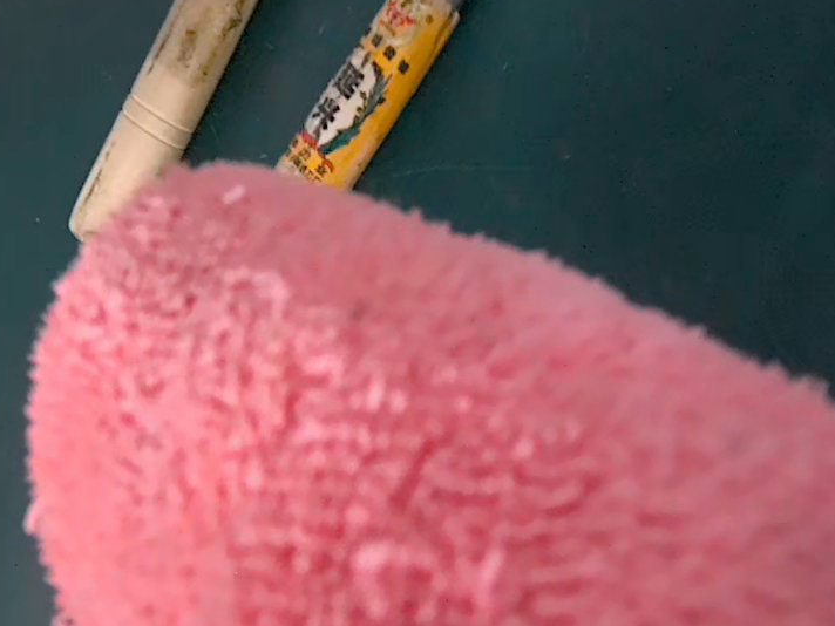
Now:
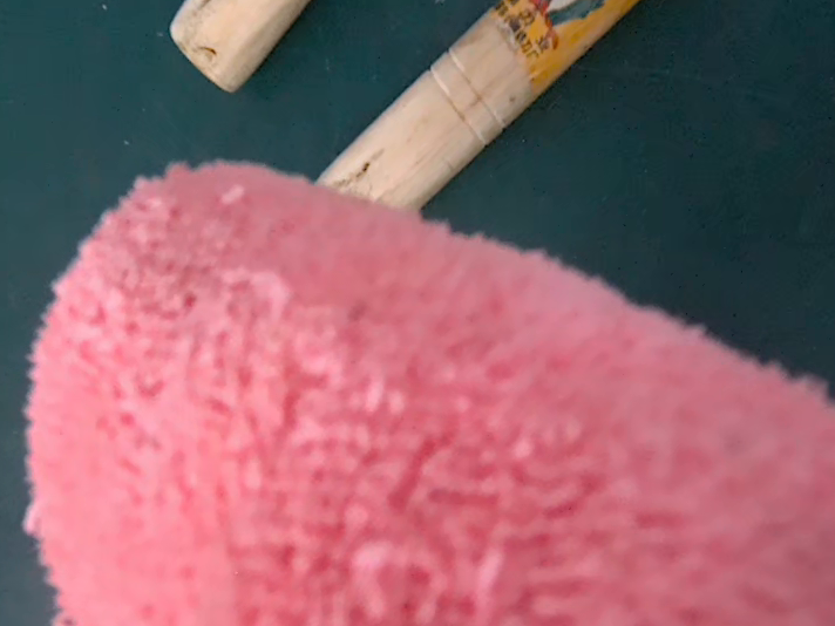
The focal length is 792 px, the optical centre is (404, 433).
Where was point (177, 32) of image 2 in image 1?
[73, 225]
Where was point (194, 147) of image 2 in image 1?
hidden
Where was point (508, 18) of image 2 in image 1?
[292, 157]
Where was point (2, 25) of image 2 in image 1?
out of view
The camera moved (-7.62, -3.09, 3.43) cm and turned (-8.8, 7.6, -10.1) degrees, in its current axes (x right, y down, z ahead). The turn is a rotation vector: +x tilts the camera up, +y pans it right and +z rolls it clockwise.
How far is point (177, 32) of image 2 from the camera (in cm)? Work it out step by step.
In image 1: (73, 225)
Lens distortion: small, but non-square pixels can throw off triangulation
Depth: about 22.3 cm
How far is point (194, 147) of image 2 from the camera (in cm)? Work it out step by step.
In image 1: hidden, so can't triangulate
Depth: about 24.8 cm
